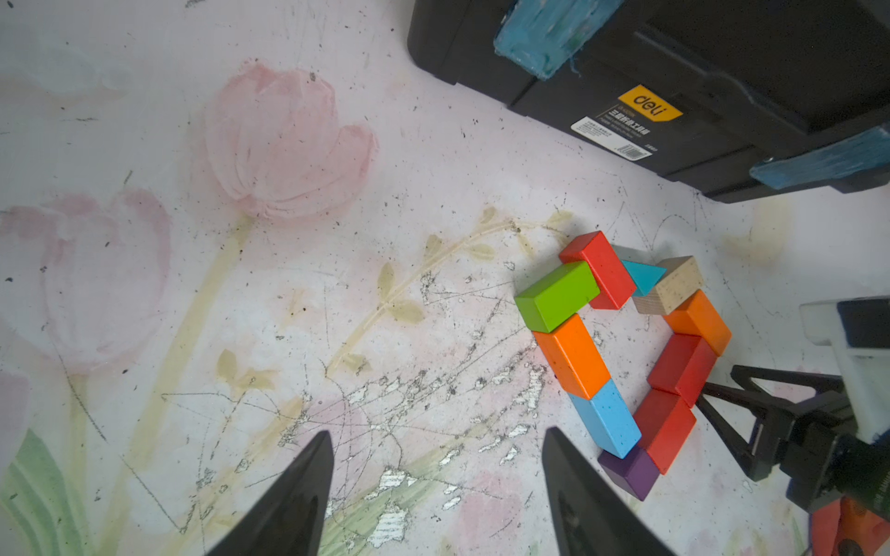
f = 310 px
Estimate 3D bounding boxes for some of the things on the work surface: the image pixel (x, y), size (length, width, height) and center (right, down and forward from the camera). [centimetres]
green block: [544, 306]; [6.4, 3.5, 2.9]; [8.9, 1.3, 26.5] cm
orange block: [569, 350]; [5.9, 3.2, 3.0]; [10.3, 6.0, 26.6] cm

